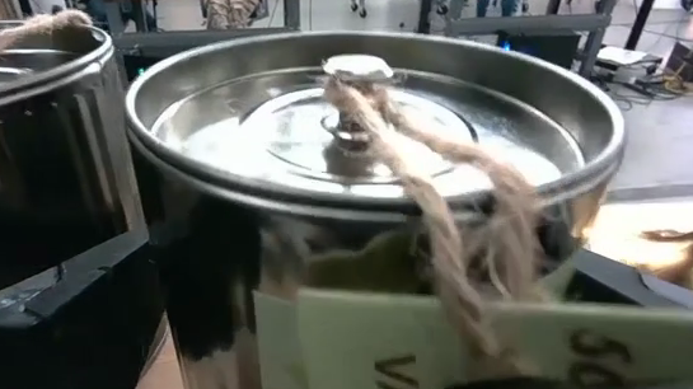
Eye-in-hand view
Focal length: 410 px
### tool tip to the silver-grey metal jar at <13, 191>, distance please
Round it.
Distance from the fingertips to the silver-grey metal jar at <13, 191>: 7 cm.

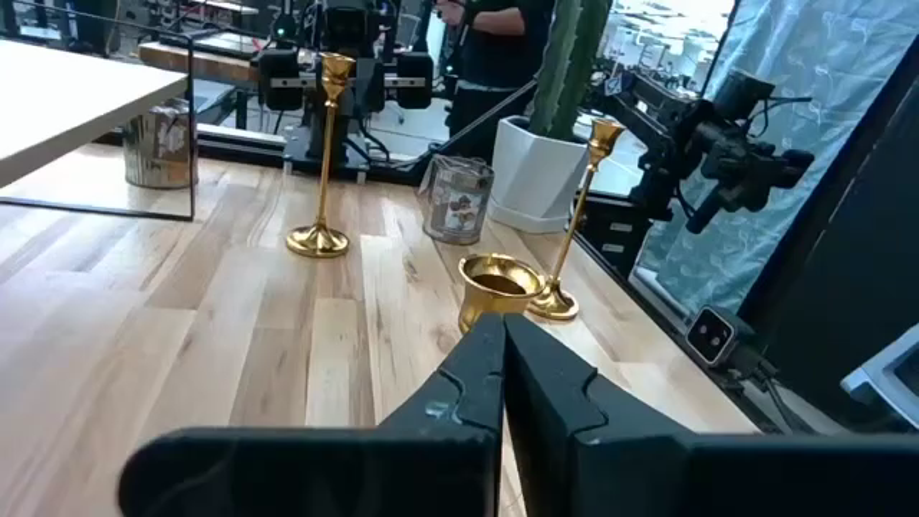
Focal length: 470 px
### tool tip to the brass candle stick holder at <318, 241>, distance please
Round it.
Distance from the fingertips to the brass candle stick holder at <318, 241>: 43 cm.

